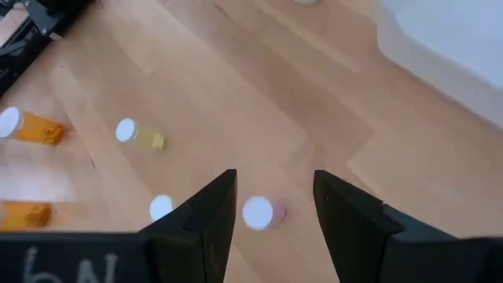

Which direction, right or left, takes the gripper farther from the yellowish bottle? right
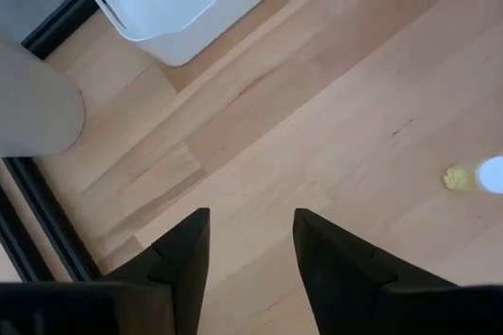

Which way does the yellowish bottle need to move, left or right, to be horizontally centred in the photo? left
